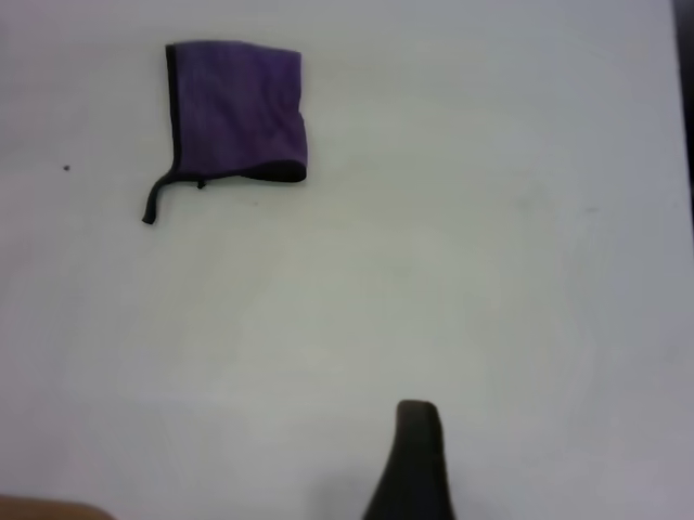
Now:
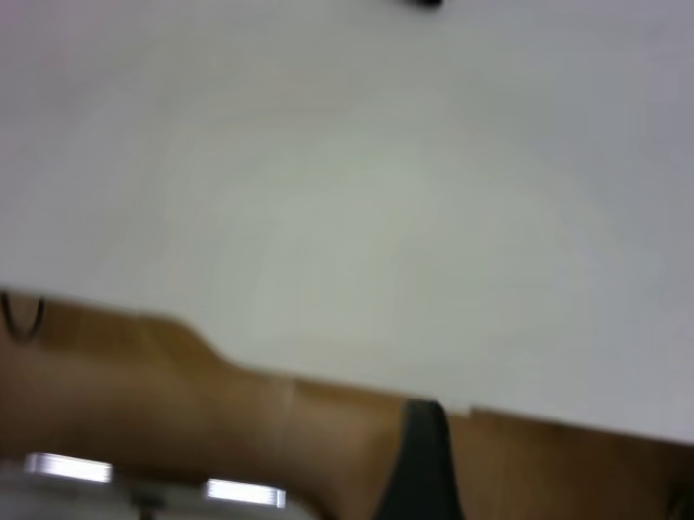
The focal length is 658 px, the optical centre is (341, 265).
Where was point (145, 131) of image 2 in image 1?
[63, 304]
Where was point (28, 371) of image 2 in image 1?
out of view
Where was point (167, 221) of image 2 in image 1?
[84, 393]
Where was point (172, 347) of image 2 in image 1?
out of view
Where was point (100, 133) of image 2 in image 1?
[17, 308]
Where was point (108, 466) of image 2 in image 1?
out of view
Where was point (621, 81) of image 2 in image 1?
[509, 243]
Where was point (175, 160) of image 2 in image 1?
[93, 331]
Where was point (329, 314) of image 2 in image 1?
[247, 480]
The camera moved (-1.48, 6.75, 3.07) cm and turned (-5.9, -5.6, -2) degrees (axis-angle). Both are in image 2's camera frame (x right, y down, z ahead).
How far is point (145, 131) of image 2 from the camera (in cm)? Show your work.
In image 1: (63, 304)
Lens distortion: small
With the camera's turn undone = (63, 304) rotated by (5.9, 5.6, 2) degrees = (136, 228)
Parallax in y = 228 - 131 = 97 px
Pixels from centre = 228 - 265 = -37 px
Depth = (focal length × move down - pixels from centre × move ahead) / parallax = (658 × 6.75 - (-37) × 3.07) / 97 = (4441.5 - (-113.59)) / 97 = 4555.09 / 97 = 47.0 cm
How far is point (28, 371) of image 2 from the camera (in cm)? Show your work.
In image 1: out of view, so can't triangulate
Estimated depth ≈ 44.9 cm
